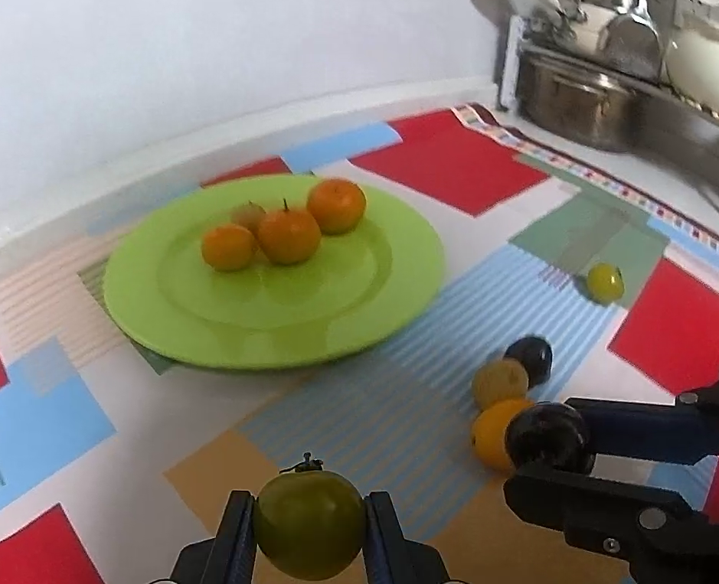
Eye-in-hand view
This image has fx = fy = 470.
**Looking at this photo, what's the depth of the steel pot located at (582, 96)?**
I'd estimate 22.7 inches.

**Find the real distance, not the image one, between the steel pot located at (582, 96) and the green tomato located at (311, 534).**
Approximately 26.6 inches.

**How far is the green tomato located at (311, 534) from me, looking through this camera?**
Looks like 3.8 inches.

**Distance of point (321, 164) from the lens?**
Close to 17.7 inches.

**Give me the depth of point (461, 474).**
That's 7.7 inches.

**I'm trying to figure out if point (223, 570) or the green plate located at (390, 294) is closer to the camera. Which?**
Point (223, 570) is in front.

**By what amount is point (384, 37) deeper than point (217, 368)?**
Something like 9.9 inches.

